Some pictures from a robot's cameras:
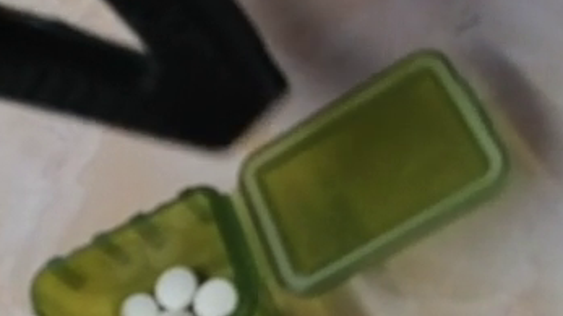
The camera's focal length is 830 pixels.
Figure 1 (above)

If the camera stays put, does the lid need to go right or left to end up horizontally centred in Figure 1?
Left.
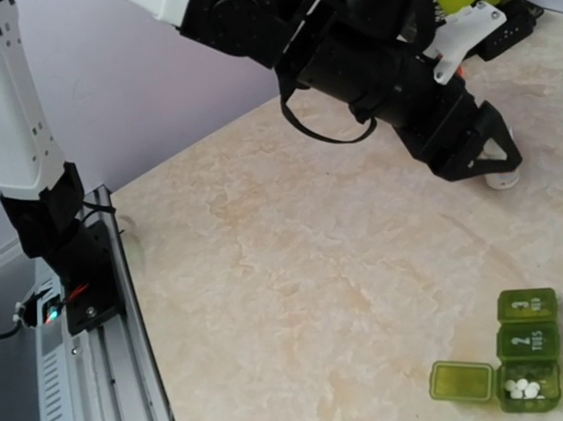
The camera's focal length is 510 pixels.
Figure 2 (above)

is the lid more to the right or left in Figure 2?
Right.
